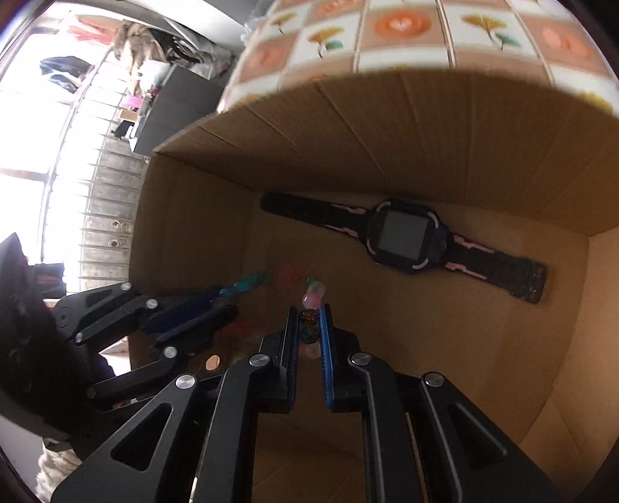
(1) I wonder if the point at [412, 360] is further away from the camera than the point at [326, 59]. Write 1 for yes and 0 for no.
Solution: 0
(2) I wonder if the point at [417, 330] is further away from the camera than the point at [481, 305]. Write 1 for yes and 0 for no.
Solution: 1
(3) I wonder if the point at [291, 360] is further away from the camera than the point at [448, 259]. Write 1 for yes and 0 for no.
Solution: 0
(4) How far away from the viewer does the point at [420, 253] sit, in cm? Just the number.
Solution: 13.7
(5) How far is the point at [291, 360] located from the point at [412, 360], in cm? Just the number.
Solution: 10.9
